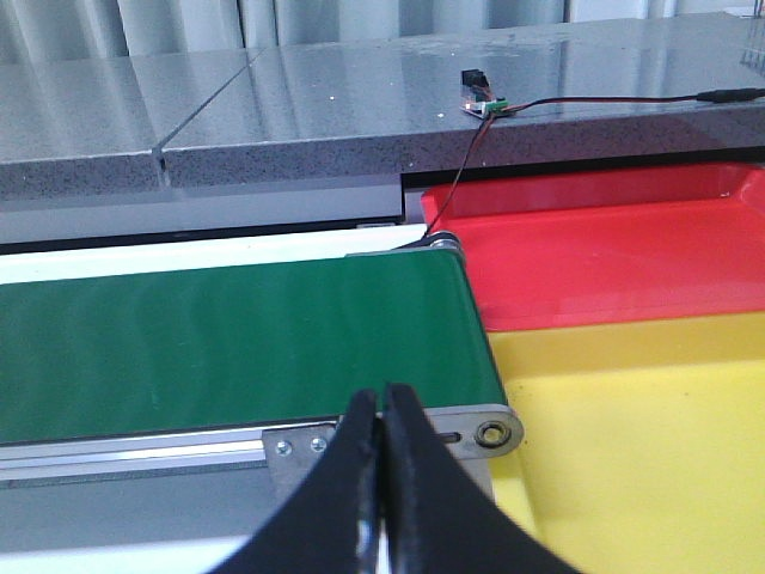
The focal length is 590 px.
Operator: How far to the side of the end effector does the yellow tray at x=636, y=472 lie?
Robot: Right by 128mm
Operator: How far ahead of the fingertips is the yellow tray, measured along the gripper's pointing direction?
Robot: 151mm
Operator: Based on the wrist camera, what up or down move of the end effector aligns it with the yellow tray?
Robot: Down by 131mm
